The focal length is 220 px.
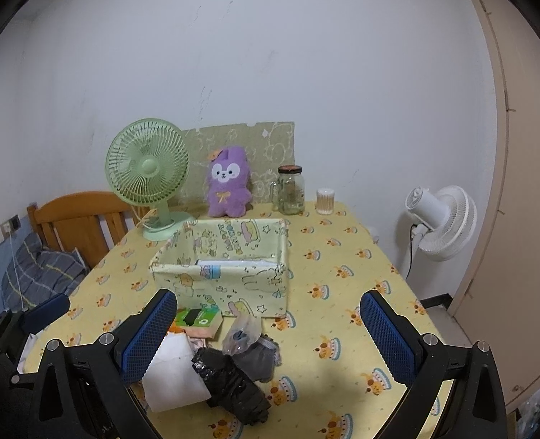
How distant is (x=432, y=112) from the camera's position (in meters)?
0.63

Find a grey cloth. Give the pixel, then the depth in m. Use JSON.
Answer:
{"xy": [256, 363], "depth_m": 0.208}

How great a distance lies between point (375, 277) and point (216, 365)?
32.1cm

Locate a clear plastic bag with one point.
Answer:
(243,332)

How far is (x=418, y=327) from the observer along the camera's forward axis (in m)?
0.25

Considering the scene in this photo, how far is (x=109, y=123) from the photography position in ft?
2.06

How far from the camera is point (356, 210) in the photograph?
79.1 cm

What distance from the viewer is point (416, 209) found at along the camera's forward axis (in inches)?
24.09

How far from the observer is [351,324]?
28.4 centimetres

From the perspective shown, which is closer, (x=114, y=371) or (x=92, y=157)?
(x=114, y=371)

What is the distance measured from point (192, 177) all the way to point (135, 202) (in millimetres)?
288

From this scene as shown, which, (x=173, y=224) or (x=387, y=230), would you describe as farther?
(x=387, y=230)

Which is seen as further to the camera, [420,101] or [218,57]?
[420,101]

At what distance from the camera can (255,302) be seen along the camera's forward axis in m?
0.29

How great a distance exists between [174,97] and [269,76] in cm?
32.7

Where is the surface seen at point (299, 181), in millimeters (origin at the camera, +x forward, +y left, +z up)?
(637, -87, 112)

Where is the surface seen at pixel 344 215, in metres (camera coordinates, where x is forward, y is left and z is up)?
(0.650, -0.227, 0.013)

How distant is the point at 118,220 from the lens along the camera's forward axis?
0.76 metres

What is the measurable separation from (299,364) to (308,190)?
0.61 m
